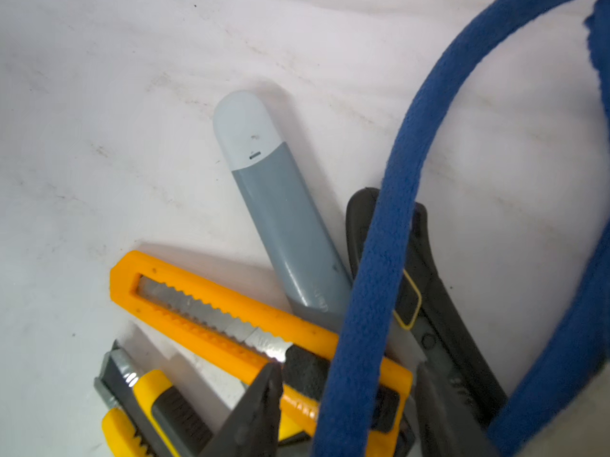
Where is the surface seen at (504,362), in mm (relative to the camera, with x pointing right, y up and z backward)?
(87, -54, -133)

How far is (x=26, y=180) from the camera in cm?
17.3

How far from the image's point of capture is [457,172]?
5.56 inches

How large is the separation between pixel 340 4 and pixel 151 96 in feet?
0.34

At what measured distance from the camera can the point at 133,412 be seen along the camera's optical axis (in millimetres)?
146

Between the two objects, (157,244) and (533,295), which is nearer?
(533,295)

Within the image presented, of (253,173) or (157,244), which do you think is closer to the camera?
(253,173)

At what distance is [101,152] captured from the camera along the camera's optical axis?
0.17m

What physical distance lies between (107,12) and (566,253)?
0.25 meters

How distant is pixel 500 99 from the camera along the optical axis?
0.459 ft

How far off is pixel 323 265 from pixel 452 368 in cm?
6.3

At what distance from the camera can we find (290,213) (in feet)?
0.46

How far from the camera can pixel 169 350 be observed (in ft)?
0.52

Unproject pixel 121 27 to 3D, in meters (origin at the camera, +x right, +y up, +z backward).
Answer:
(-0.094, 0.097, -0.173)

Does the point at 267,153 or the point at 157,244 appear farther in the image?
the point at 157,244

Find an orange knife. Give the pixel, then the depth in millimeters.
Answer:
[207, 308], 147 millimeters

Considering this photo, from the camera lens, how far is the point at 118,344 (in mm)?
160

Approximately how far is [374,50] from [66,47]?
15.8 cm
